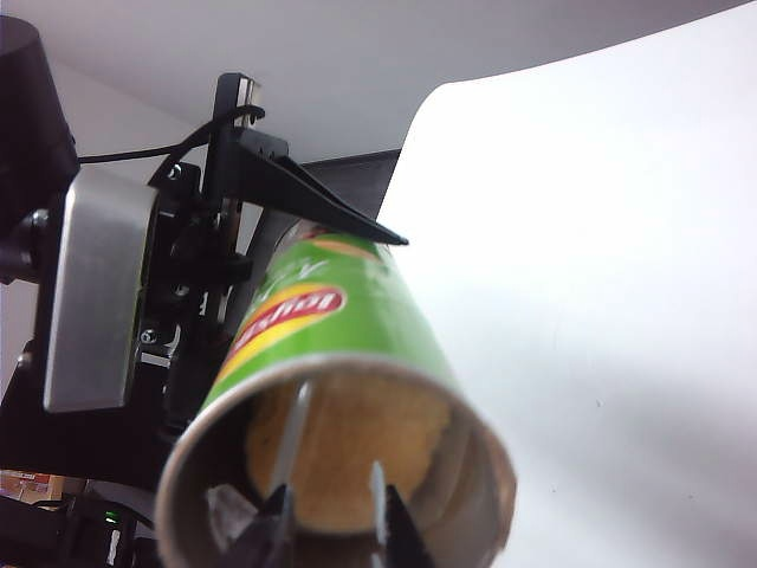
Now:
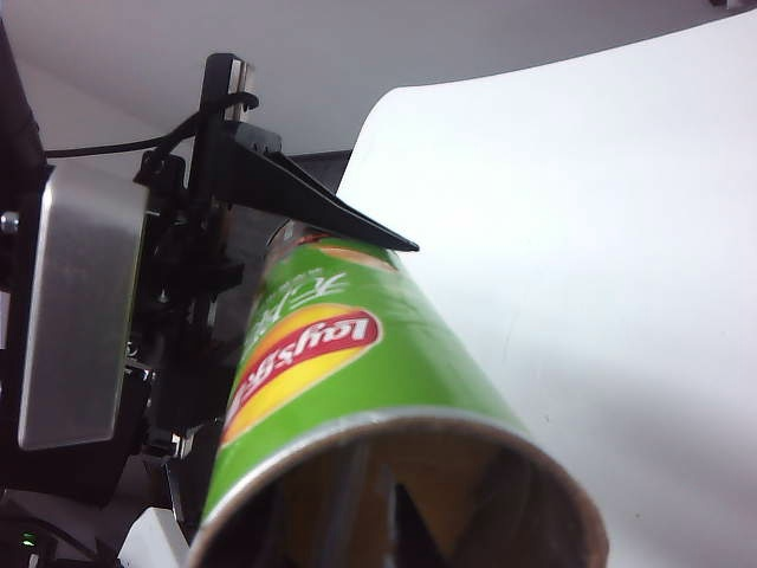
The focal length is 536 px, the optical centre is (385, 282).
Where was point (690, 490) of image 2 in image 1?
[739, 475]
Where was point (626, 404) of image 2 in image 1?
[674, 391]
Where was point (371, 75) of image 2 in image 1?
[419, 72]
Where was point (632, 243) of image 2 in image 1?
[680, 229]
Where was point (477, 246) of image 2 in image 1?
[523, 238]
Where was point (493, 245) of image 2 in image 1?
[539, 237]
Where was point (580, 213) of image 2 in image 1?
[626, 202]
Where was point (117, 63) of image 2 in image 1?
[177, 75]
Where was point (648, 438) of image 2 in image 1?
[697, 424]
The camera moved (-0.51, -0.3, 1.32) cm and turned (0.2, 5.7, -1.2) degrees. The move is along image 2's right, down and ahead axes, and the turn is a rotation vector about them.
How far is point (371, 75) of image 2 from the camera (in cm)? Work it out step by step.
In image 1: (419, 72)
Lens distortion: small
Corrected for the turn = (419, 72) rotated by (-0.2, -5.7, 1.2) degrees = (370, 75)
Disparity in x = 370 - 371 = -1 px, too small to triangulate
Depth ≈ 137.0 cm
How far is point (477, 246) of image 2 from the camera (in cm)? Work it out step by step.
In image 1: (523, 238)
Lens distortion: small
Corrected for the turn = (523, 238) rotated by (-0.2, -5.7, 1.2) degrees = (468, 243)
Disparity in x = 468 - 477 = -9 px, too small to triangulate
Depth ≈ 43.2 cm
